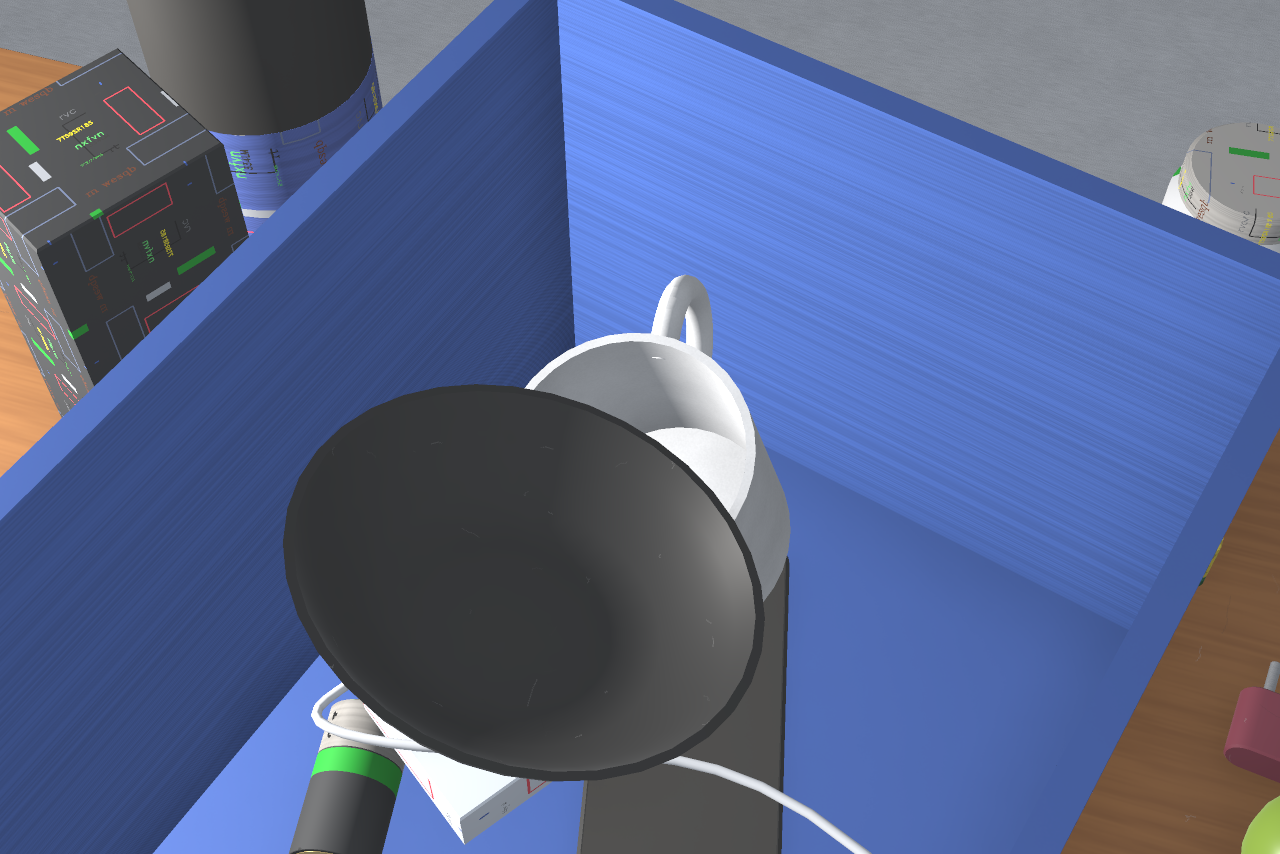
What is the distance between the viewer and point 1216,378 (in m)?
0.57

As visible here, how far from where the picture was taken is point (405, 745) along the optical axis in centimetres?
60.6

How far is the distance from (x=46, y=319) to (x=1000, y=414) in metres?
0.36

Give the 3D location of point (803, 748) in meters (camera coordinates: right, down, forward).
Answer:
(0.064, 0.126, 0.671)

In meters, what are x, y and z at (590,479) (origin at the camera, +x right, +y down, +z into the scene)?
(-0.016, 0.017, 0.552)

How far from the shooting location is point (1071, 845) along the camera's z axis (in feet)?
2.13

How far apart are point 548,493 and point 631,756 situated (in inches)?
4.18

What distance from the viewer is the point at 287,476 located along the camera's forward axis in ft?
1.99

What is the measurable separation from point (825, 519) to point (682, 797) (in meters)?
0.15

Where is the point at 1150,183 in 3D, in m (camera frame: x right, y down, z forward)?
(0.582, -0.277, 1.947)

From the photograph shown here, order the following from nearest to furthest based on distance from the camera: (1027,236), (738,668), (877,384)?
(738,668) → (1027,236) → (877,384)

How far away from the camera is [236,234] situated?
0.63m

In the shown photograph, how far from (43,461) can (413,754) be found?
18.4 cm

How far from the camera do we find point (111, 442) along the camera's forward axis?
506mm

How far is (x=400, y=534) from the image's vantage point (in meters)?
0.53

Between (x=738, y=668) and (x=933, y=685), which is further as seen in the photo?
(x=933, y=685)

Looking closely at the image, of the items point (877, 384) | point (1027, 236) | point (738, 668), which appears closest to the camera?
point (738, 668)

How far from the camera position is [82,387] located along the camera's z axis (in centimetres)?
64.9

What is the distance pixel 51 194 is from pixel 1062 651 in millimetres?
426

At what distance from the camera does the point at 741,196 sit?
64.3 centimetres

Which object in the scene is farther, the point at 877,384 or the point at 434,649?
the point at 877,384

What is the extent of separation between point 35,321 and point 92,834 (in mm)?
192

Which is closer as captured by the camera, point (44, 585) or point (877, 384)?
point (44, 585)
